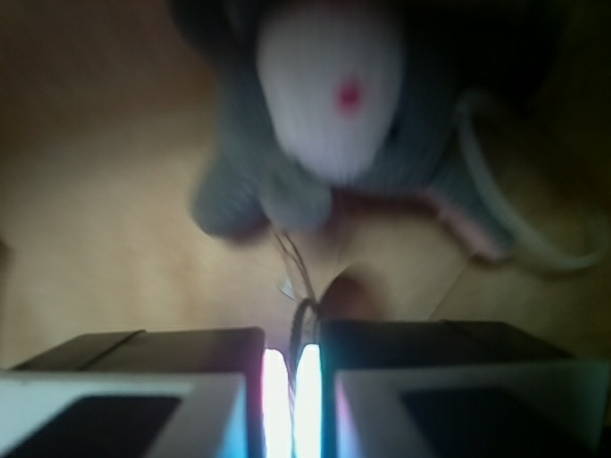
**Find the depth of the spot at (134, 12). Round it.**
8 cm

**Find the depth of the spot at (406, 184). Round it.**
7 cm

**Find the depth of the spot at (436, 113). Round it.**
7 cm

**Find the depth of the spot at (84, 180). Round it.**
10 cm

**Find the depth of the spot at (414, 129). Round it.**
7 cm

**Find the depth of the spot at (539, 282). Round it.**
9 cm

